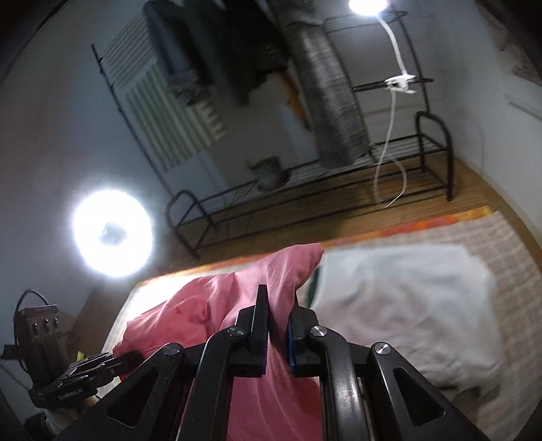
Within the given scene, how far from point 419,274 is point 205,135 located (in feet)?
3.078

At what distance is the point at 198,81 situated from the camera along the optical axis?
510 millimetres

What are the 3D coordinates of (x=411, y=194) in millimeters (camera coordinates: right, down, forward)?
(685, -194, 829)

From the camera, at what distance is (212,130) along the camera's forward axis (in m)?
0.825

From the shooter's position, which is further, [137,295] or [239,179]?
[239,179]

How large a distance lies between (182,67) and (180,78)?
4.0 centimetres

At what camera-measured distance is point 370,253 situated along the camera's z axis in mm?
270

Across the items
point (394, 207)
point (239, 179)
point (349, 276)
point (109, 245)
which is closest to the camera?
point (349, 276)

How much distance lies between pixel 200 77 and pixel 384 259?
704 millimetres

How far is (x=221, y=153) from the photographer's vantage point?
1282 millimetres

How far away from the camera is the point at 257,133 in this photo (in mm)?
1179

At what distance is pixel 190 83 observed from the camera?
50.7 cm

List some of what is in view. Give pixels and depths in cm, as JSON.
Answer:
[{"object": "white garment", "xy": [407, 305], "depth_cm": 19.3}]

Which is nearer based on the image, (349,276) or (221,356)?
(221,356)

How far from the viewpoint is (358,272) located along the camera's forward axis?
25.4 centimetres

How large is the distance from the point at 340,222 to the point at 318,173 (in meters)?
0.251

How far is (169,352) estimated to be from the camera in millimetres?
65

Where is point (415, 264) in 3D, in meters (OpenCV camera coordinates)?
(0.193, 0.041, 0.227)
